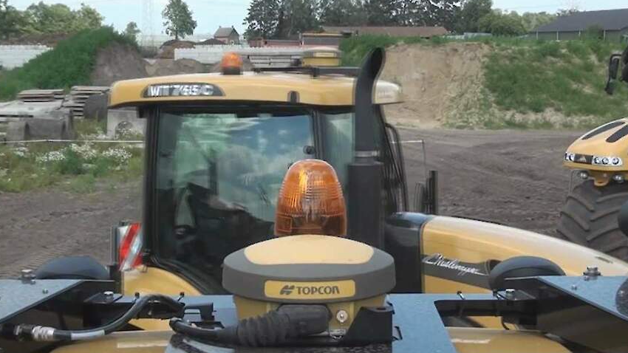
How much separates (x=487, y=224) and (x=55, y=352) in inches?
122

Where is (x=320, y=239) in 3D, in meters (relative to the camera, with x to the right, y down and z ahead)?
(0.02, 0.15, 1.98)

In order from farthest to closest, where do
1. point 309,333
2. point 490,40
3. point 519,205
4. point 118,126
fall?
1. point 490,40
2. point 118,126
3. point 519,205
4. point 309,333

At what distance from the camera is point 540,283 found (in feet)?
8.14

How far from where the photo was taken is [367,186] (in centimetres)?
275

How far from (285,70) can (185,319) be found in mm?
2398

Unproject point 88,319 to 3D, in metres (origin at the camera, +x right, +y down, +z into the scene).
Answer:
(-0.71, 0.45, 2.56)

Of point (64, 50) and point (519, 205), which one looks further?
point (64, 50)

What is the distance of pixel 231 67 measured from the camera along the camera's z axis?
4.08 m

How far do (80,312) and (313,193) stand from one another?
942 millimetres

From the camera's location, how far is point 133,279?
3970mm

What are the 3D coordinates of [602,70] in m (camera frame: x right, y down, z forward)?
(13.63, -5.01, 38.81)

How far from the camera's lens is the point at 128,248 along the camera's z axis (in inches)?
172

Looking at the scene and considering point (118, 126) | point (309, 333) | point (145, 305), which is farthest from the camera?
point (118, 126)

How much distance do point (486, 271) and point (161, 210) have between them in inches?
66.6

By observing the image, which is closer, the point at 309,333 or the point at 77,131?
the point at 309,333

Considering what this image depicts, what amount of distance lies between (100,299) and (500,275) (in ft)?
4.46

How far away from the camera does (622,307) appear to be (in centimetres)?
202

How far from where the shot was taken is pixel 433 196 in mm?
5219

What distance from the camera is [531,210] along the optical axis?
47.2 ft

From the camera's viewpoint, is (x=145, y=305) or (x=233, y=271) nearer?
(x=233, y=271)

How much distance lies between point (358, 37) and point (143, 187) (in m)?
43.1

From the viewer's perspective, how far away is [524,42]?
4110cm
